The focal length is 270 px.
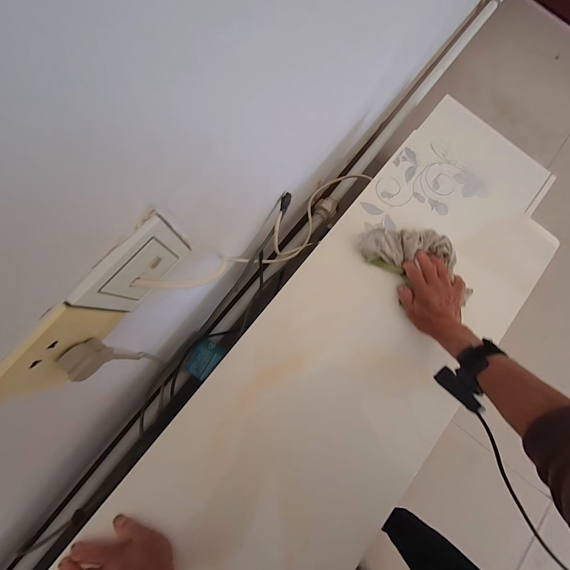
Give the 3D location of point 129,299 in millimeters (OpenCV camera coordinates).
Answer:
(-140, 13, 242)

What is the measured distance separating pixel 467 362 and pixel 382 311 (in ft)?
0.65

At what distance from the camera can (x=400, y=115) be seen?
2.630ft

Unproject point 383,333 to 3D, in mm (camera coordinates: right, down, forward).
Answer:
(210, 103, 574)

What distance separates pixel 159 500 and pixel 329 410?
0.34 meters

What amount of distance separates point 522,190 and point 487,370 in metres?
0.47

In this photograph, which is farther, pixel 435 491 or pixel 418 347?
pixel 435 491

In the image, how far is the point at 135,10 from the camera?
0.81 metres

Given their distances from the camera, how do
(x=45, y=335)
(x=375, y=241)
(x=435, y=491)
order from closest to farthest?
(x=45, y=335), (x=375, y=241), (x=435, y=491)

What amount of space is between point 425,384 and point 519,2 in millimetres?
1510

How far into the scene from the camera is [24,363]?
0.592ft

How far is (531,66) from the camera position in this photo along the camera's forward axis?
1137 millimetres

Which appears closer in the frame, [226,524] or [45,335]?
[45,335]

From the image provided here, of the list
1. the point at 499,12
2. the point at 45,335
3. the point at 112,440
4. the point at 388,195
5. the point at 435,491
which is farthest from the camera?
the point at 499,12

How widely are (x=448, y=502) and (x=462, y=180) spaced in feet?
2.85

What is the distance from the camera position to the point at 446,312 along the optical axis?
1.455ft

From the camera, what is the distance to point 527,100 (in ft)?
3.79

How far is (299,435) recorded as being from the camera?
0.57m

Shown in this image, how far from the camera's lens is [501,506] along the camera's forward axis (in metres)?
0.70

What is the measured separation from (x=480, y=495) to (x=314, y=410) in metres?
0.58

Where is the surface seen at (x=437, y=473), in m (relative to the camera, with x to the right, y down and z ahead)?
(0.459, 0.564, 0.809)

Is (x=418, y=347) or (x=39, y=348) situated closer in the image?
(x=39, y=348)

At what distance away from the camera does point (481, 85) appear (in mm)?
1129
